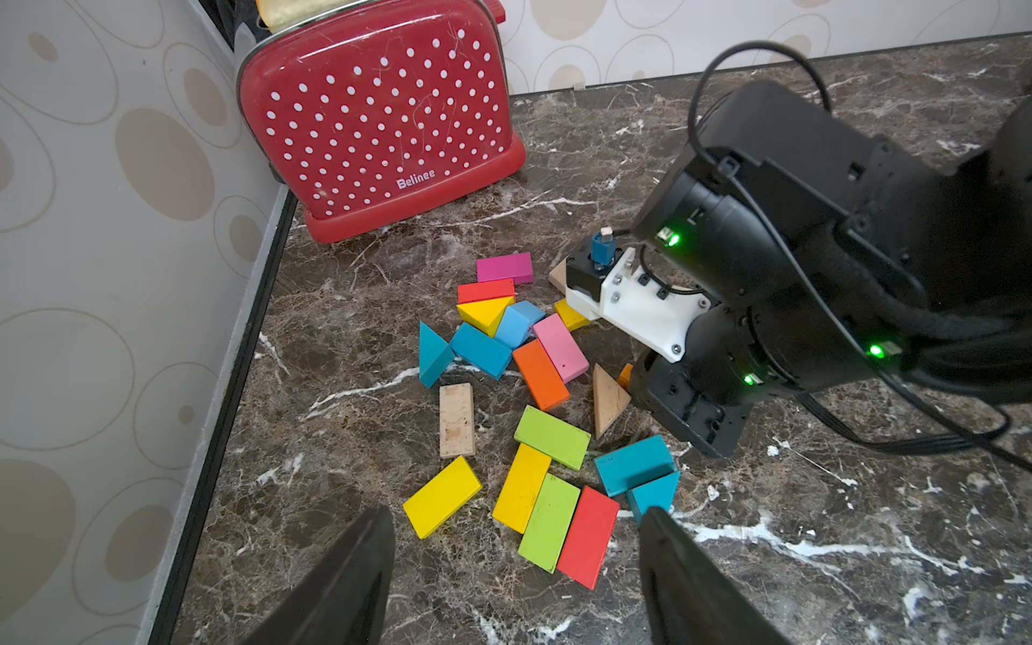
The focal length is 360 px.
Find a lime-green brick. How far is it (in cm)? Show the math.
Position in the image: (542, 540)
Edges: (530, 516), (567, 529)
Apparent size = √((567 − 530)² + (529 − 516)²) = 39 px
Real size ≈ 3.0 cm
Depth = focal length × real size ÷ apparent size = 360 × 3.0 ÷ 39 = 27.7 cm
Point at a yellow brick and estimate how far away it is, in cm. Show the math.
Position in the image: (453, 487)
Edges: (428, 482), (454, 512)
Apparent size = √((454 − 428)² + (512 − 482)²) = 40 px
Real size ≈ 3.1 cm
Depth = focal length × real size ÷ apparent size = 360 × 3.1 ÷ 40 = 27.9 cm
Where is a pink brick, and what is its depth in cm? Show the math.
Position in the image: (564, 352)
Edges: (544, 318), (577, 375)
Apparent size = √((577 − 544)² + (375 − 318)²) = 66 px
Real size ≈ 6.2 cm
Depth = focal length × real size ÷ apparent size = 360 × 6.2 ÷ 66 = 33.8 cm
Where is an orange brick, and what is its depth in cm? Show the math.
Position in the image: (542, 379)
Edges: (525, 345), (557, 406)
Apparent size = √((557 − 525)² + (406 − 345)²) = 69 px
Real size ≈ 6.1 cm
Depth = focal length × real size ÷ apparent size = 360 × 6.1 ÷ 69 = 31.8 cm
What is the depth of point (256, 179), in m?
0.519
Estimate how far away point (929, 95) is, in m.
0.460
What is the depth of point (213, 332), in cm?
43.0
